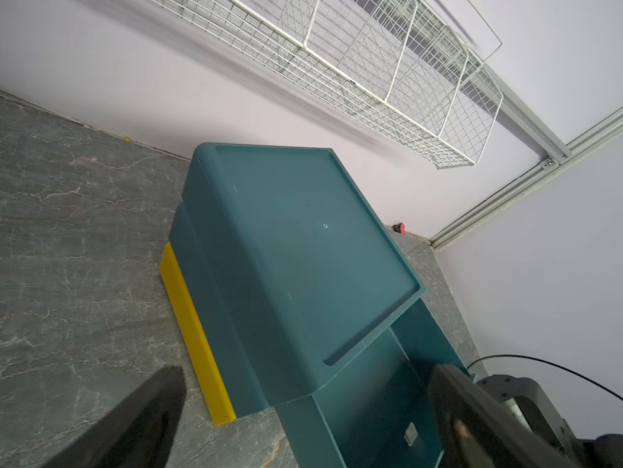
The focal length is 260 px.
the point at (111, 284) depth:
32.5 cm
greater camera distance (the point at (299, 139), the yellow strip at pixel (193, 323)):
the point at (299, 139)
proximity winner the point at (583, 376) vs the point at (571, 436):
the point at (571, 436)
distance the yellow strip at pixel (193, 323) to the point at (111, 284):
13.0 cm
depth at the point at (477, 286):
79.6 cm
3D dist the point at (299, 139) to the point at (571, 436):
55.0 cm
